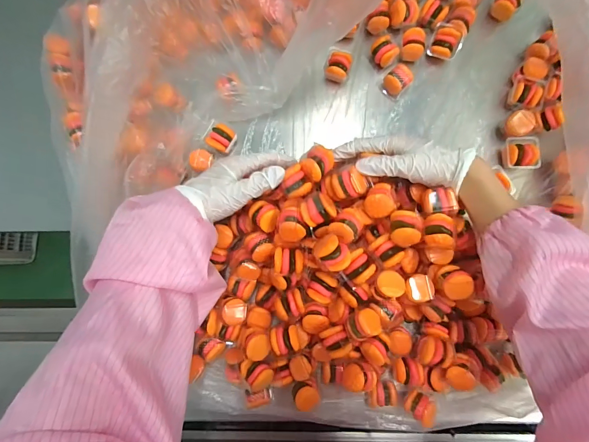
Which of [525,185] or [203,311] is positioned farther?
[525,185]

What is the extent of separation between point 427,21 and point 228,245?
15.43 inches

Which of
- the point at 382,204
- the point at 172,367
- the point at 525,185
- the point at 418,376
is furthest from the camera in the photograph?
the point at 525,185

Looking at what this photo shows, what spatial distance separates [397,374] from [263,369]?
157 millimetres

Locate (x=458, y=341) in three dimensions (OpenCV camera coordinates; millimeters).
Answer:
(193, 142, 376)

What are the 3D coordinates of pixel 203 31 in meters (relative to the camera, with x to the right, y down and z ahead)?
(-0.105, -0.218, 0.368)

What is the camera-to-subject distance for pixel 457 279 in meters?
0.314

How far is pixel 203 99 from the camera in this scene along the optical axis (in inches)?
16.10

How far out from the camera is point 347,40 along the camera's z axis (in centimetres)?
44.7

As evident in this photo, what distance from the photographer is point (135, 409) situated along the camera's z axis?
0.768 feet

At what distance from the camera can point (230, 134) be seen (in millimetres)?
408

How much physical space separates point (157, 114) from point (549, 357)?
450mm

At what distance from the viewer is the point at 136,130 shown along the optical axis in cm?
35.1

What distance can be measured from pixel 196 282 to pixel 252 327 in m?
0.120

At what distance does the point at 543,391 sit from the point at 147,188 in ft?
1.324

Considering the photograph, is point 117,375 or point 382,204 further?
point 382,204

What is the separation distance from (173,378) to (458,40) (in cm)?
50.5

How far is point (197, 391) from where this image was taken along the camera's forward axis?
390mm

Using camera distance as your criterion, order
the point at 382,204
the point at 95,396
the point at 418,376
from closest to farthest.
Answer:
1. the point at 95,396
2. the point at 382,204
3. the point at 418,376

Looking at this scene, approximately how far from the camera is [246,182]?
12.64 inches

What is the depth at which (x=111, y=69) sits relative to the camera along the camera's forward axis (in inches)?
12.27

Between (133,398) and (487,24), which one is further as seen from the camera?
(487,24)

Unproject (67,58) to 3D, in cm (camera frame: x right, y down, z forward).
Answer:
(-27.1, -19.4, 38.2)
